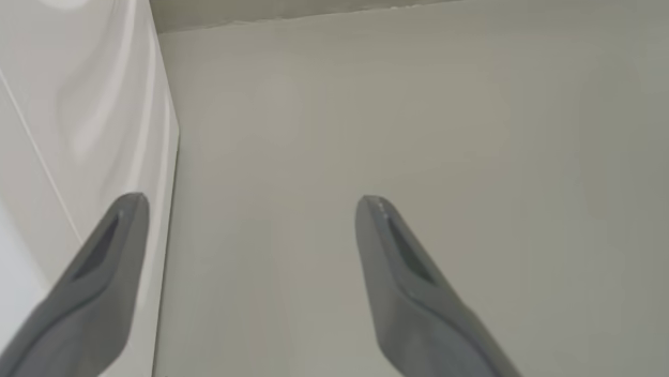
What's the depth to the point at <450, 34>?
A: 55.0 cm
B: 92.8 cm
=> B
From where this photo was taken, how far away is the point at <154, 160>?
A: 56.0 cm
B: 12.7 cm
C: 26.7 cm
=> A
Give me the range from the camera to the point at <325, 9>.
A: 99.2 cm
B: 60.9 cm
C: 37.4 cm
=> A
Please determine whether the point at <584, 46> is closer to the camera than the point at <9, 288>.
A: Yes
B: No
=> B
